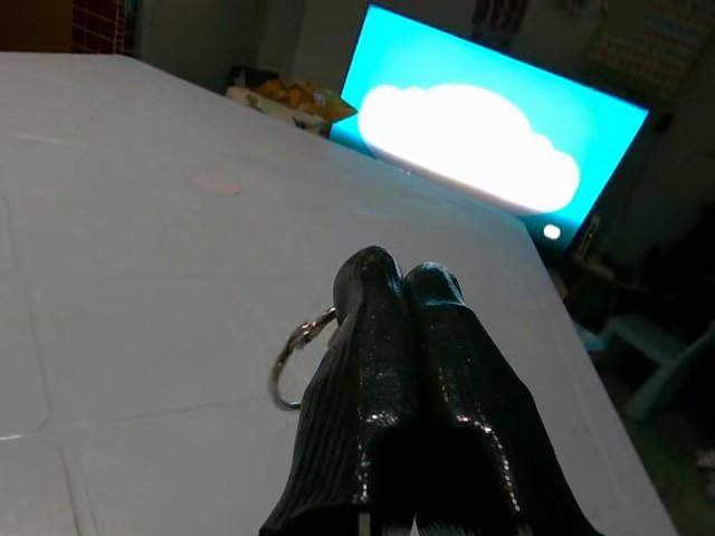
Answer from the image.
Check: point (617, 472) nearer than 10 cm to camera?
nope
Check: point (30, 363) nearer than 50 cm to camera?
yep
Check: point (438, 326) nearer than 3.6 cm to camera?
nope
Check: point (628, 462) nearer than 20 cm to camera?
nope
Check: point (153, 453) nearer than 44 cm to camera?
yep
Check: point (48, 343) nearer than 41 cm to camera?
yep
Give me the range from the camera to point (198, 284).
~30 cm
